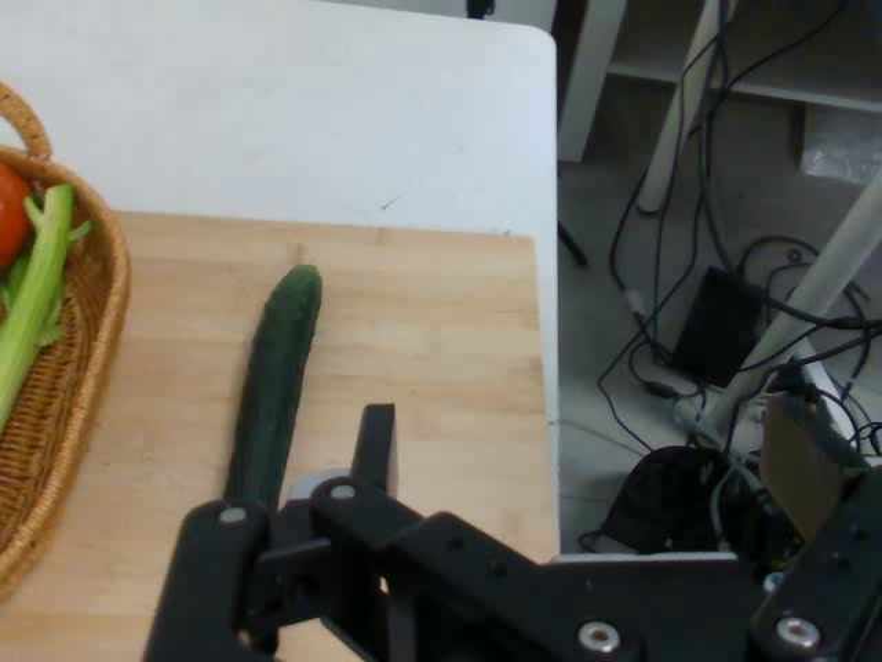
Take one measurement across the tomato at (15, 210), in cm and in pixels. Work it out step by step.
True size ~ 5.9 cm
Endpoints: (15, 170), (15, 257)
Apparent size = 257 - 170 = 87 px
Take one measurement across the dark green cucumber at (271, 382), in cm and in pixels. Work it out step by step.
True size ~ 3.7 cm
Endpoints: (245, 377), (301, 389)
Apparent size = sqrt((301 - 245)**2 + (389 - 377)**2) = 57 px
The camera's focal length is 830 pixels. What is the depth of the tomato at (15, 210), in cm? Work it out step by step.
Depth = focal length * true size / apparent size = 830 * 5.9 / 87 = 56.3 cm
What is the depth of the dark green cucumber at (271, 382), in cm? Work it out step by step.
Depth = focal length * true size / apparent size = 830 * 3.7 / 57 = 53.9 cm
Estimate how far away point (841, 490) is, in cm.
14.6
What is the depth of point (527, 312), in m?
0.645
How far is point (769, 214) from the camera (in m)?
1.615
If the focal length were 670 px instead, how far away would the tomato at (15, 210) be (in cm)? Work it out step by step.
Depth = focal length * true size / apparent size = 670 * 5.9 / 87 = 45.4 cm
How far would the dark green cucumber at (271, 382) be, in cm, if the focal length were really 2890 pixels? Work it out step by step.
Depth = focal length * true size / apparent size = 2890 * 3.7 / 57 = 187.6 cm
